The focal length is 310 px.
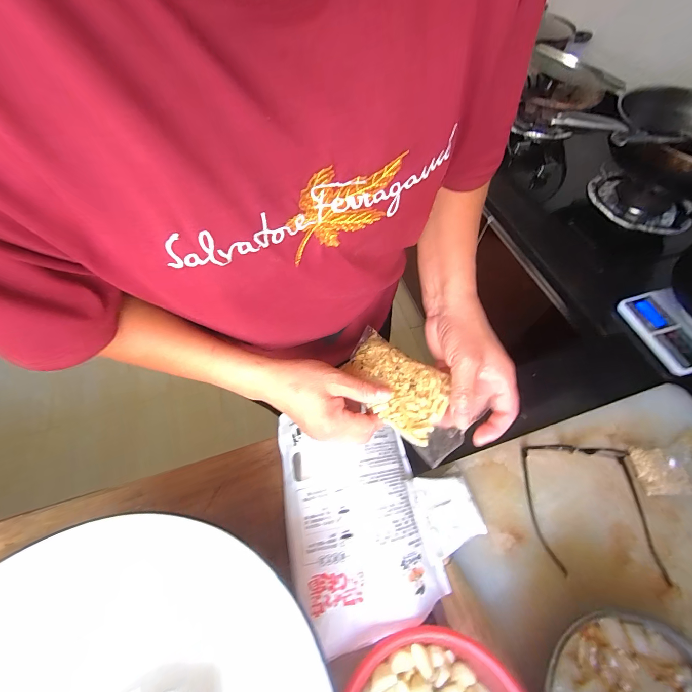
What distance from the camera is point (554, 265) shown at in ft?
2.15

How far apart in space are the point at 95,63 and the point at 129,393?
4.924 feet

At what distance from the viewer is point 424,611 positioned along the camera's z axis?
0.966 ft

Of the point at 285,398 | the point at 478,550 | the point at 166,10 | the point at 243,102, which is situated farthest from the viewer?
the point at 478,550

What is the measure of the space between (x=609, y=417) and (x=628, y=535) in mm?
156

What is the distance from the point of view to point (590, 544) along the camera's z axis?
381 mm

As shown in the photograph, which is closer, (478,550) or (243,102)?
(243,102)

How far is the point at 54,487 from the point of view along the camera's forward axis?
3.839ft

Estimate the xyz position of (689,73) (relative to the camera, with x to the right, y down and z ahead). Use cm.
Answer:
(105.4, -83.8, 94.3)

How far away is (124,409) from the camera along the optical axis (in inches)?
50.84

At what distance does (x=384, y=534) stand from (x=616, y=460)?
34.7cm

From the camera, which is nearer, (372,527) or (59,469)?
(372,527)

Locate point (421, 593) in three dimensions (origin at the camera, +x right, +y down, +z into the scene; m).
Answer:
(0.074, 0.243, 0.301)

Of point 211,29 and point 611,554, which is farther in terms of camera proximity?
point 611,554

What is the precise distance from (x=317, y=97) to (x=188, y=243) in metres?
0.10

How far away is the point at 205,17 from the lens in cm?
11.6

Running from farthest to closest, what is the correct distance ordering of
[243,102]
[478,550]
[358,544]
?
1. [478,550]
2. [358,544]
3. [243,102]

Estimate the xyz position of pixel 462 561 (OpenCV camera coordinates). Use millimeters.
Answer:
(134, 249, 355)

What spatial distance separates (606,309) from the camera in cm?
59.6

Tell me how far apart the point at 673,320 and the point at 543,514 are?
0.44 metres

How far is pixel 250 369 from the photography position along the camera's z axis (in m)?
0.28

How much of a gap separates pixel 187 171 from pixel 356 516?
0.32 m

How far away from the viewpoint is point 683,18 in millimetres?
960
